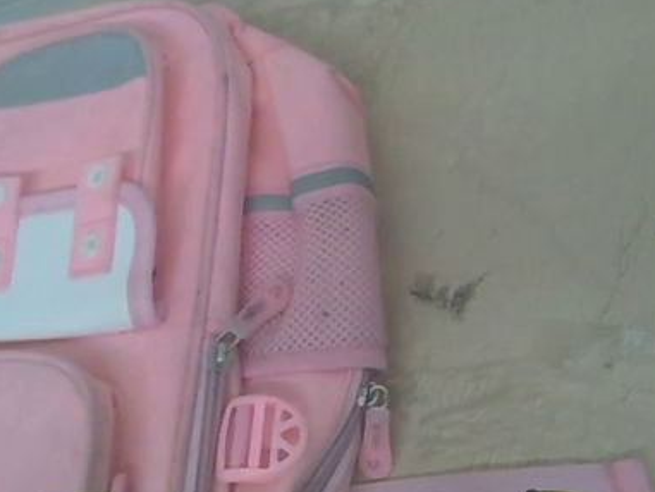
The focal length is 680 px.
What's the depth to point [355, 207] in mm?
It's roughly 309 millimetres from the lens.
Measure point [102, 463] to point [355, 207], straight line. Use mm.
Just about 152 millimetres.
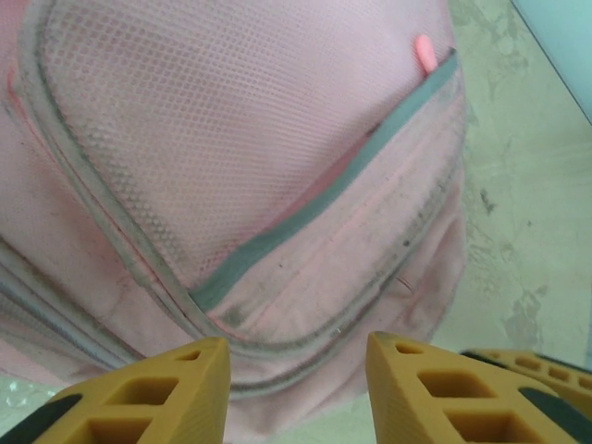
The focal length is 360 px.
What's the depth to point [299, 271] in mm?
It's roughly 139 millimetres from the lens.
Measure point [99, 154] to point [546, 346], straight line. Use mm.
Just about 536 millimetres.
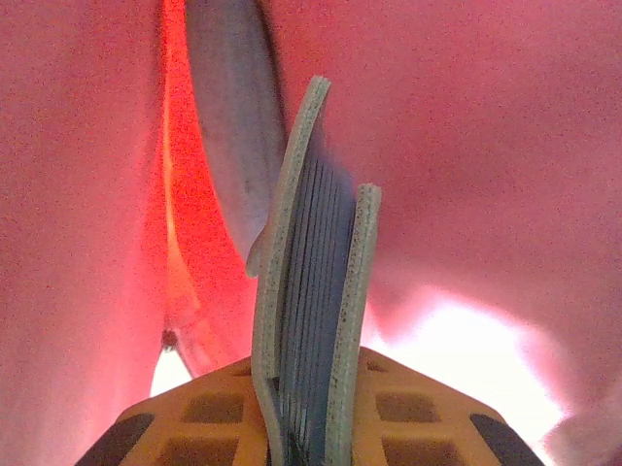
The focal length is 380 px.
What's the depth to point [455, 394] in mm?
It's roughly 69 millimetres from the lens.
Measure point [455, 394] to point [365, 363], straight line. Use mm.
Just about 20 millimetres.
